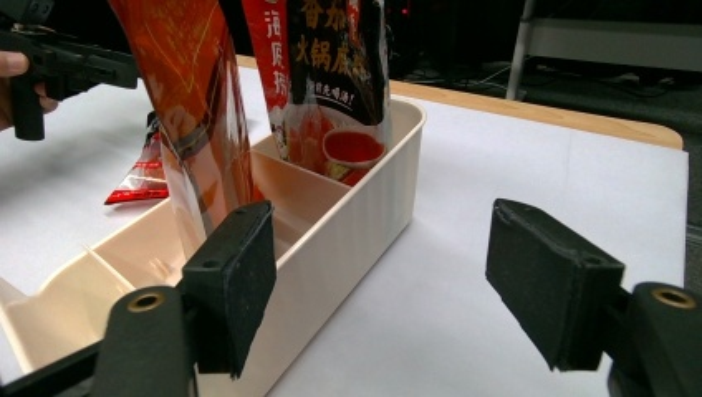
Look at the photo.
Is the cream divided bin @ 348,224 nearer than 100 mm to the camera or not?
no
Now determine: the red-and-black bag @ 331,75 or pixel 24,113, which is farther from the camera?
Looks like pixel 24,113.
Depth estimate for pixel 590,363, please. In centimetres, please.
7.2 cm, roughly.
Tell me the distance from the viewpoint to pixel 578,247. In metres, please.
The depth is 0.071 m.
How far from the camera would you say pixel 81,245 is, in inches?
Somewhere near 12.1 in.
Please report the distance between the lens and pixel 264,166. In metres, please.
It's roughly 0.278 m from the lens.
